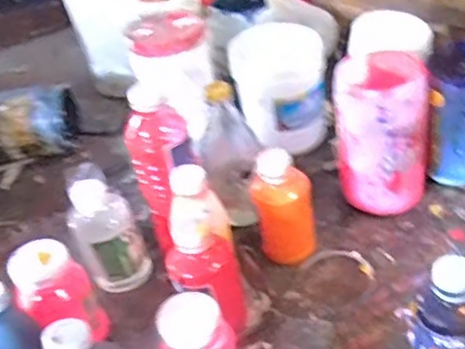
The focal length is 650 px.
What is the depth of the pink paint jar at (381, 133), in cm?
73.2
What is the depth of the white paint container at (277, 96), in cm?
84.3
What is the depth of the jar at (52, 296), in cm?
62.6
